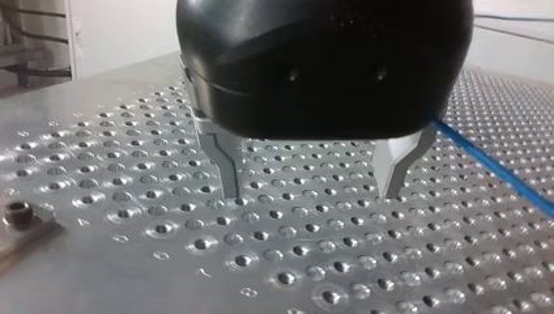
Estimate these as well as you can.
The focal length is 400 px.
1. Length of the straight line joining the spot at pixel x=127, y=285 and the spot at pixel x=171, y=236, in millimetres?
Around 32 mm.
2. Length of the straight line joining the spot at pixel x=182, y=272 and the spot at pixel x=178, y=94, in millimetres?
Around 204 mm.
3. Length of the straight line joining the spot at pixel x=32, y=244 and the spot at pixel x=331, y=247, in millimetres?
Around 127 mm.
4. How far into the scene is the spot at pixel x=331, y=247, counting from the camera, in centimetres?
Roughly 19.0 cm.
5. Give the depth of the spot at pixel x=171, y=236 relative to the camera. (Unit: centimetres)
It's 17.7 cm away.
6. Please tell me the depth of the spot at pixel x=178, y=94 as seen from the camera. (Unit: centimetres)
Close to 33.0 cm.
